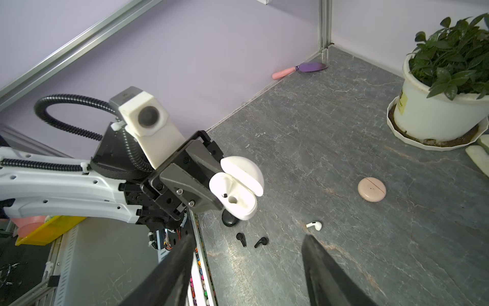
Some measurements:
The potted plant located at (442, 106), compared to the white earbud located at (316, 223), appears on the right side in the image.
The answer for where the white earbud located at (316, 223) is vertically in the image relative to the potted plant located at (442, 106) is down.
